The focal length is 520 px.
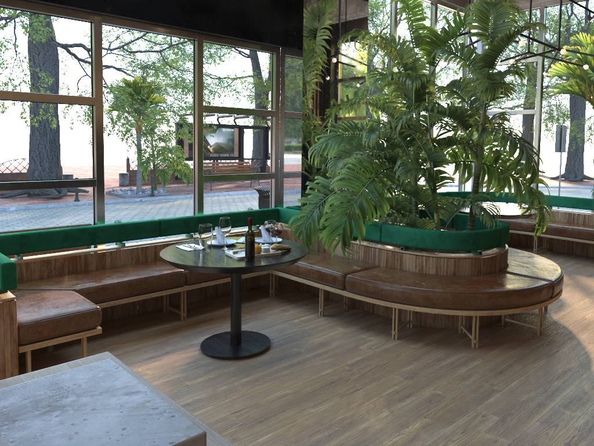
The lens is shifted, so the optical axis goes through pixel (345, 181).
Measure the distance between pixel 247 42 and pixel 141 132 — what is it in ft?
4.90

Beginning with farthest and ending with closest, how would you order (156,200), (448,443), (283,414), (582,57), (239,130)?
1. (582,57)
2. (239,130)
3. (156,200)
4. (283,414)
5. (448,443)

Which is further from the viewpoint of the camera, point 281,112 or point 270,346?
point 281,112

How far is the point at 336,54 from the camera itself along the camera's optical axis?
587 centimetres

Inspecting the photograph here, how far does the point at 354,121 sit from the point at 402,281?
8.38 ft

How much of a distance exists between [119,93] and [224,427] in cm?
308

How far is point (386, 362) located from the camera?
373 centimetres

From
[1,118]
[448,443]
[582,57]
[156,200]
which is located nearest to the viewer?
[448,443]

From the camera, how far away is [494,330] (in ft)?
14.5

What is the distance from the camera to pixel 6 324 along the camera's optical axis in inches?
119

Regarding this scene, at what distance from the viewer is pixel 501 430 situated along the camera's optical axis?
286 centimetres

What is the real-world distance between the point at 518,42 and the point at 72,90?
427 cm

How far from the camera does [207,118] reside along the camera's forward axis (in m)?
5.24

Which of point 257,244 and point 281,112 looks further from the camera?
point 281,112

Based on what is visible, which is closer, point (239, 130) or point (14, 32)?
point (14, 32)

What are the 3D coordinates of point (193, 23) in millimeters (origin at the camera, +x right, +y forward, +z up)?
(-1456, 4904, 1505)

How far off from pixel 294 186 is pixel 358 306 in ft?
5.02

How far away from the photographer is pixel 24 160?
4.10 metres

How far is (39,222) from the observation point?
420 cm

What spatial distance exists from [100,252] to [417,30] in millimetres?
3735

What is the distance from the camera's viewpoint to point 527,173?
4535mm

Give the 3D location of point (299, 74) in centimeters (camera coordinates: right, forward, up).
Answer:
(-51, 558, 116)

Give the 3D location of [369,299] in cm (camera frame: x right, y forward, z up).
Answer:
(19, 420, -96)
